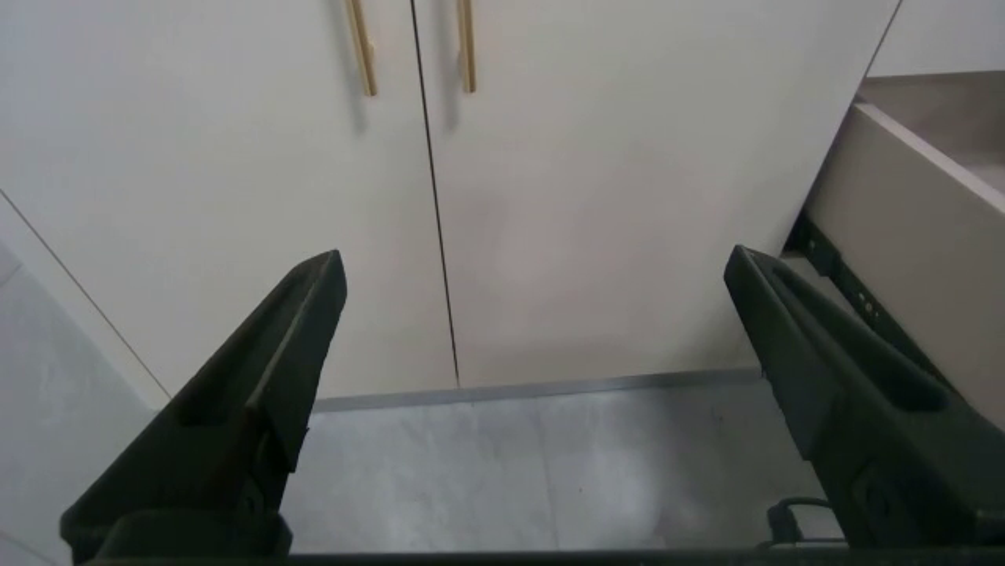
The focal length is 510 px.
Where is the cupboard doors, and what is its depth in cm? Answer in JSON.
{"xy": [628, 189], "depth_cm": 54.6}
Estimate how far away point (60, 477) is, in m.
0.58
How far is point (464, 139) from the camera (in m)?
0.49
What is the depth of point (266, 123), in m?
0.46
